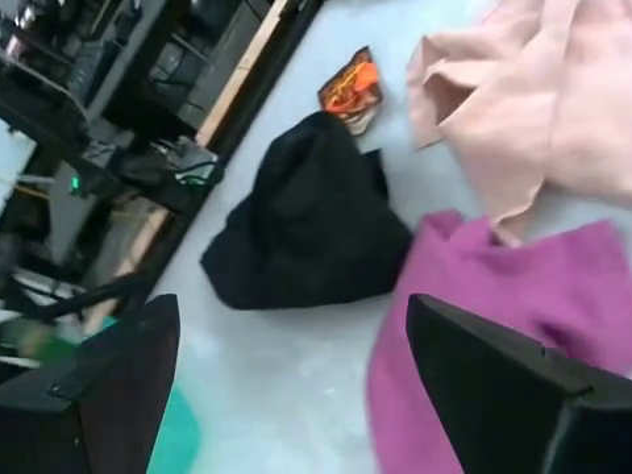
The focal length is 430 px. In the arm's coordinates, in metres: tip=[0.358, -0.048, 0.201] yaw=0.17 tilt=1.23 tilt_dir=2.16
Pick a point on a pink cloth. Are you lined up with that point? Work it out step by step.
Pink cloth: at (553, 287)
Where the gripper would land if lowered vertically: (586, 448)
Gap right in the image ~ 0.023 m (measured parallel to the ground, though from here the point appears left of the landing spot)
Gap up in the image ~ 0.078 m
Image right, in the arm's axes = (cos(yaw), sin(yaw)) = (cos(0.17), sin(0.17)) = (0.986, 0.169)
Image up, in the arm's axes = (-sin(yaw), cos(yaw)) = (-0.169, 0.986)
Move = gap right * image right + gap up * image up = 0.023 * (0.986, 0.169) + 0.078 * (-0.169, 0.986) = (0.009, 0.081) m
New position = tip + move = (0.358, -0.048) + (0.009, 0.081) = (0.367, 0.033) m
Distance to move = sqrt(0.009**2 + 0.081**2) = 0.081 m
Lined up (within 0.02 m)? 0.081 >= 0.02, so no
